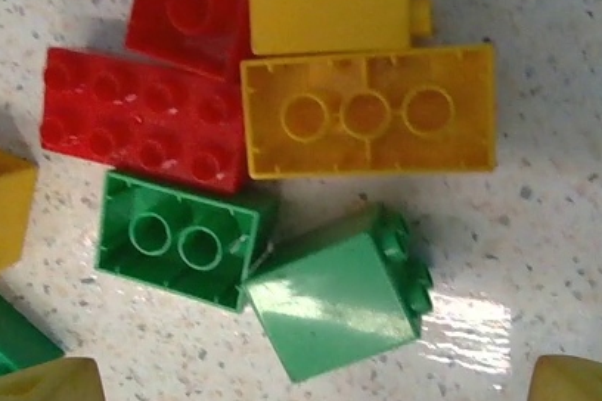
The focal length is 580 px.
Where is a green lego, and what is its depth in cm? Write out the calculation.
Position in the image: (338, 295)
Endpoints: (264, 327), (420, 261)
Size in the image = sqrt((420 - 264)^2 + (327 - 261)^2) = 169 px
Actual size: about 4.8 cm
Distance = focal length * actual size / size in the image = 580 * 4.8 / 169 = 16.5 cm
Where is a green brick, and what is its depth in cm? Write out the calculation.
Position in the image: (183, 241)
Endpoints: (100, 231), (261, 252)
Size in the image = sqrt((261 - 100)^2 + (252 - 231)^2) = 162 px
Actual size: about 5.0 cm
Distance = focal length * actual size / size in the image = 580 * 5.0 / 162 = 17.9 cm
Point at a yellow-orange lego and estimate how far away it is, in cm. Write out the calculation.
Position in the image: (410, 111)
Endpoints: (245, 116), (494, 107)
Size in the image = sqrt((494 - 245)^2 + (116 - 107)^2) = 249 px
Actual size: about 6.4 cm
Distance = focal length * actual size / size in the image = 580 * 6.4 / 249 = 14.9 cm
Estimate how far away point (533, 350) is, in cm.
17.2
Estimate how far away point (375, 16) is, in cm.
13.4
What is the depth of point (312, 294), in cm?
15.3
